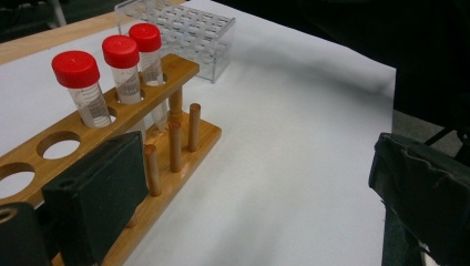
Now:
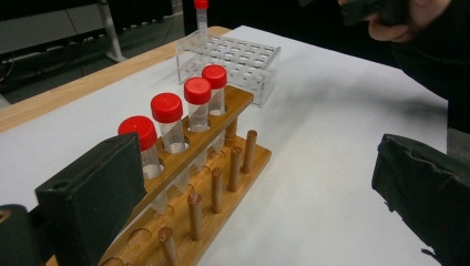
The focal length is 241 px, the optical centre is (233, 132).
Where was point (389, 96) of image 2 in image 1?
[343, 76]
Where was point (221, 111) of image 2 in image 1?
[158, 81]
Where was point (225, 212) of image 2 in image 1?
[166, 194]
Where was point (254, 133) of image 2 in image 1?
[197, 106]
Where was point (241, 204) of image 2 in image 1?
[186, 185]
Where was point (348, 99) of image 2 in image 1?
[304, 77]
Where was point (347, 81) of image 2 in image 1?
[304, 59]
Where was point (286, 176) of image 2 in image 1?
[237, 155]
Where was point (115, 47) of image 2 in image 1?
[59, 16]
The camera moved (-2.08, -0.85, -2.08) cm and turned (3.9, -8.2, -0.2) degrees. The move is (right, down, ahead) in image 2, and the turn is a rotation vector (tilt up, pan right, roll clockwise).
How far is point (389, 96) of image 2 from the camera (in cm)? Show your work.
Match in image 1: (343, 76)
Lens distortion: small
With the camera's turn undone = (343, 76) rotated by (-3.9, 8.2, 0.2) degrees = (386, 90)
Parallax in y = 90 - 96 = -6 px, too small to triangulate
Estimated depth ≈ 43.4 cm
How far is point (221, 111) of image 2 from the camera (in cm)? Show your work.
Match in image 1: (158, 81)
Lens distortion: small
With the camera's turn undone = (158, 81) rotated by (-3.9, 8.2, 0.2) degrees = (195, 99)
Parallax in x = 195 - 221 = -26 px
Pixels from centre = 195 - 233 = -38 px
Depth = (focal length * move right - pixels from centre * move ahead) / parallax = (241 * (-2.08) - (-38) * (-2.08)) / (-26) = (-501.28 - 79.04) / (-26) = -580.32 / (-26) = 22.3 cm
